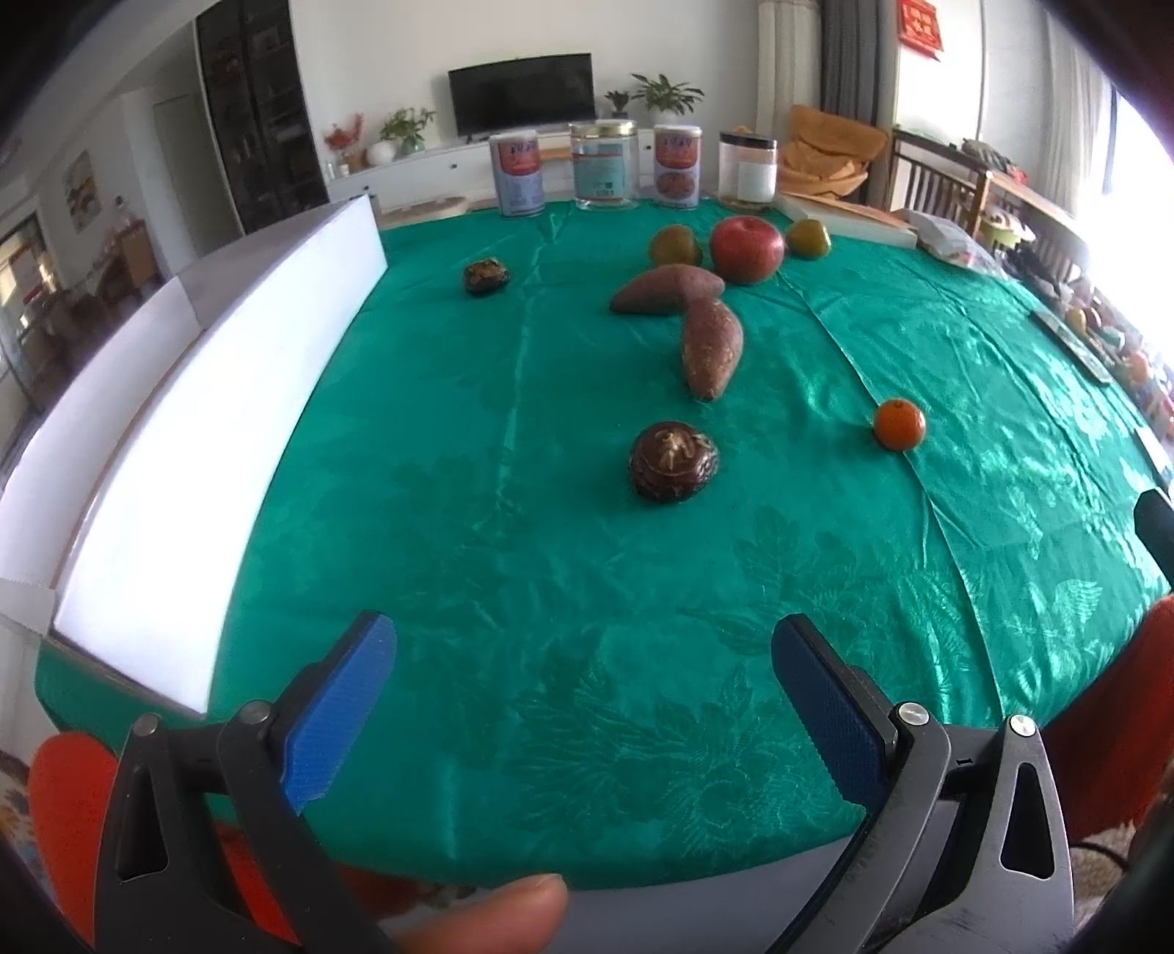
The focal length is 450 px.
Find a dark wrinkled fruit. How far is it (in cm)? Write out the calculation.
Location: (674, 459)
Endpoints: (634, 441), (705, 484)
Size in the image = sqrt((705 - 634)**2 + (484 - 441)**2) = 83 px
True size ~ 3.9 cm
Depth = focal length * true size / size in the image = 450 * 3.9 / 83 = 21.1 cm
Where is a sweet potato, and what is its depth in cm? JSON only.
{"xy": [711, 332], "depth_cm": 24.9}
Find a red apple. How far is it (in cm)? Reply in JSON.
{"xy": [748, 246], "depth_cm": 32.6}
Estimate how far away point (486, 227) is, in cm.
50.6
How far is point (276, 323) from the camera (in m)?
0.242
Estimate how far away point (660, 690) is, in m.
0.157
